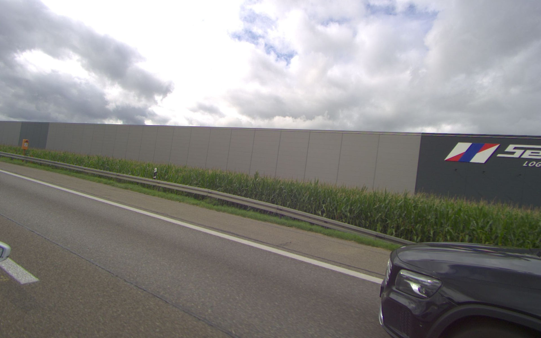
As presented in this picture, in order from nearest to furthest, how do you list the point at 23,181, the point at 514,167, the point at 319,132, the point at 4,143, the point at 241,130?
the point at 23,181
the point at 4,143
the point at 514,167
the point at 319,132
the point at 241,130

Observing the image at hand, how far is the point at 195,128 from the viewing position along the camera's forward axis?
7987 centimetres

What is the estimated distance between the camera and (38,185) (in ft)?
35.8

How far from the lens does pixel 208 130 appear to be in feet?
254

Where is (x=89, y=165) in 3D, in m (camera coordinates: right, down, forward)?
(-15.38, -0.91, 23.49)

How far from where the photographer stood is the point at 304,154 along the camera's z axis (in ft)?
205

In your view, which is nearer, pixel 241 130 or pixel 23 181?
pixel 23 181

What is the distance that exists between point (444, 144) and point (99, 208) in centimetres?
5497

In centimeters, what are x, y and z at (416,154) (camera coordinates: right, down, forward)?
(2670, -390, 5138)

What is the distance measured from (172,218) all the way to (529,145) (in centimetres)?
5633

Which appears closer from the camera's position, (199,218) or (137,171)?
(199,218)

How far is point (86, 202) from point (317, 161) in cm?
5467

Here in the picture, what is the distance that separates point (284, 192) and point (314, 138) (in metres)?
48.3

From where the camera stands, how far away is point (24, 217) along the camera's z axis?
229 inches

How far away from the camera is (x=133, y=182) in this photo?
2029 cm

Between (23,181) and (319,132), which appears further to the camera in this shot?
(319,132)

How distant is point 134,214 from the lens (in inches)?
307

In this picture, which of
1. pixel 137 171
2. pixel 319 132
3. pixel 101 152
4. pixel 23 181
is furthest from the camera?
pixel 319 132

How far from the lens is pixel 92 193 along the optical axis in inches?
427

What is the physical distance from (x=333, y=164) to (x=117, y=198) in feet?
171

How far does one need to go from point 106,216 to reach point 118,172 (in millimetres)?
16295

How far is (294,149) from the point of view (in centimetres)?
6361

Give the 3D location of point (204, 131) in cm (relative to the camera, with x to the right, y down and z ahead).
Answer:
(-1875, -1199, 7772)
